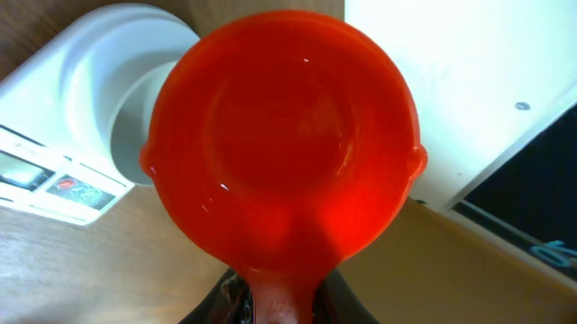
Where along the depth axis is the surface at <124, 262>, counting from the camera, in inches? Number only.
16.7
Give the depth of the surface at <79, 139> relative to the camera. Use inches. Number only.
9.7
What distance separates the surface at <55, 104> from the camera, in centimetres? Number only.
22.1
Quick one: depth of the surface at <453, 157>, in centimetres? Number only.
68.1
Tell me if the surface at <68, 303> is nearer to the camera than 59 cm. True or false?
True
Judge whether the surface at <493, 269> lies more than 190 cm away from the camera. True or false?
False
